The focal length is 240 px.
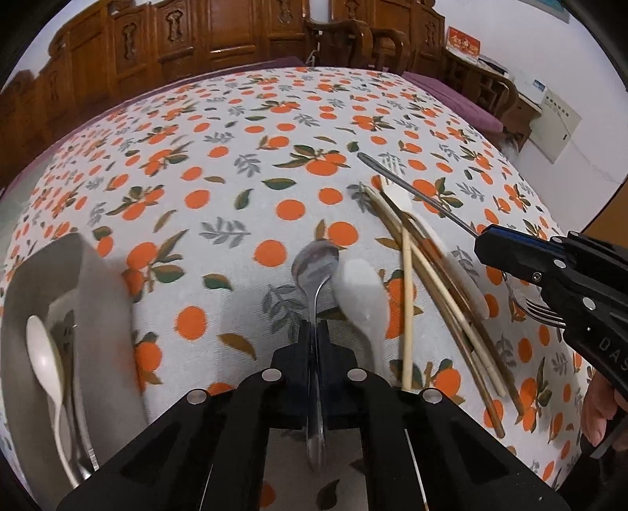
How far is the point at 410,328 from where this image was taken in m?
0.134

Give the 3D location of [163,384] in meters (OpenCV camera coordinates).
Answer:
(-0.087, 0.068, 0.108)

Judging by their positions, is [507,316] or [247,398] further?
[507,316]

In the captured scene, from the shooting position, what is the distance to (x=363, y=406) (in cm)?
6.7

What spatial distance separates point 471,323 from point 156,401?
0.688 ft

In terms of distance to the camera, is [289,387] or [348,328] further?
[348,328]

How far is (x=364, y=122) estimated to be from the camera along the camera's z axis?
0.262 metres

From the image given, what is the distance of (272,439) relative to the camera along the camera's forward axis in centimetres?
10.1

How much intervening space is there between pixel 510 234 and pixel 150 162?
317mm

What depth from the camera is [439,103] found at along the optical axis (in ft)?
1.202

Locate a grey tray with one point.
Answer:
(102, 314)

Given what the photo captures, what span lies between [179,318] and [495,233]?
184 mm

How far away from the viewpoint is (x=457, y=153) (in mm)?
255

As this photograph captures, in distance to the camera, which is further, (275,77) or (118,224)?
(275,77)

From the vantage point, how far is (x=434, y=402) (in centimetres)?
6.2

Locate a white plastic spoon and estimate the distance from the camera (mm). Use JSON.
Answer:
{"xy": [361, 291], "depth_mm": 133}

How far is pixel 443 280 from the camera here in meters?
0.155

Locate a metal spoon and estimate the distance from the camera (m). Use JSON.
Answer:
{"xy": [316, 263], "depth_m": 0.150}

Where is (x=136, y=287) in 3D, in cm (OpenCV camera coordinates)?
(-12.3, 1.4, 13.5)

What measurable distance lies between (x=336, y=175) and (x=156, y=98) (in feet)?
1.447
